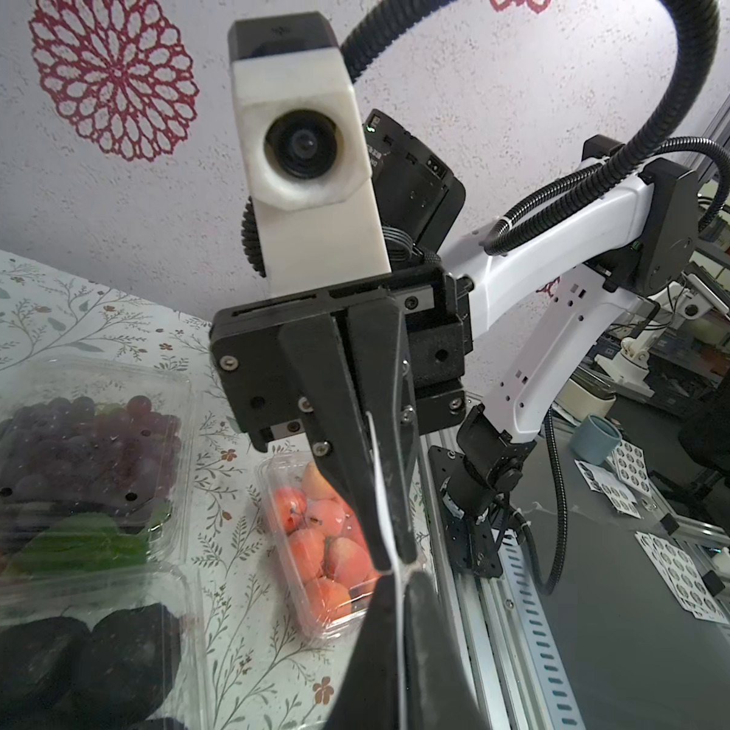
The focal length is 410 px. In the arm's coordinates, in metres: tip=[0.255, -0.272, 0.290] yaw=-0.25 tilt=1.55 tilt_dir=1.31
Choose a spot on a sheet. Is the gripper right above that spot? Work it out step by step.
Sheet: pixel (385, 516)
Spot straight below the gripper: below the image
Offset right in the image ≈ -0.007 m
Offset up in the image ≈ 0.021 m
Image right, in the arm's axes = (cos(yaw), sin(yaw)) = (cos(-0.25), sin(-0.25)) = (0.969, -0.247)
Image up, in the arm's axes = (-sin(yaw), cos(yaw)) = (0.247, 0.969)
Move = offset right × image right + offset up × image up = -0.007 × (0.969, -0.247) + 0.021 × (0.247, 0.969) = (-0.002, 0.022) m
Goal = tip + move = (0.255, -0.272) + (-0.002, 0.022) = (0.253, -0.250) m
Length of the move = √((-0.002)² + 0.022²) = 0.022 m
Lined up (within 0.02 m)? 0.022 ≥ 0.02, so no
